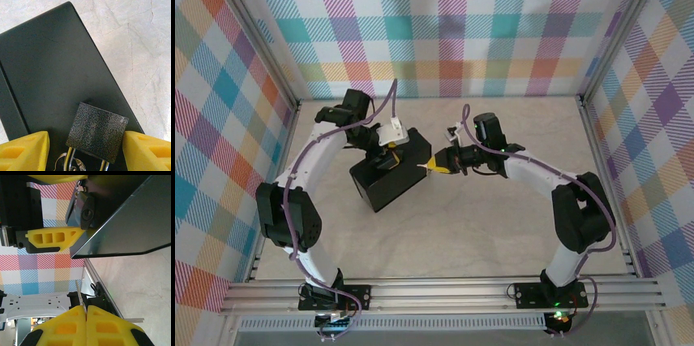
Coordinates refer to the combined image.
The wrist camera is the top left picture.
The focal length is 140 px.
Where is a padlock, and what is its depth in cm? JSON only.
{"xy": [98, 131], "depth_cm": 8.1}
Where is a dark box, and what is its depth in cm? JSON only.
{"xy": [52, 71], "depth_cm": 10.5}
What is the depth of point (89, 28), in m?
0.292
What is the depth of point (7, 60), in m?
0.111
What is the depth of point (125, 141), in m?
0.087
